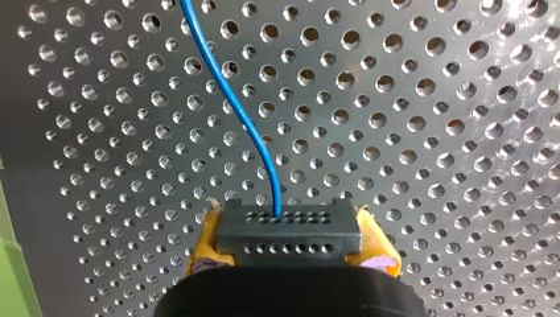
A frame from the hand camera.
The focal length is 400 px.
Which is closer: the spot at <141, 279>, the spot at <316, 163>? Answer: Pretty sure it's the spot at <316, 163>.
I want to know how far the spot at <325, 260> is from the camera. Answer: Its depth is about 123 millimetres.
How far into the scene is the spot at <491, 112>, counting from the camera? Answer: Depth: 206 millimetres.
How far does the spot at <81, 241> sit from the spot at <168, 246>? Answer: 66 millimetres
Estimate the camera's range to the spot at <140, 238>. Answer: Estimated at 276 millimetres.
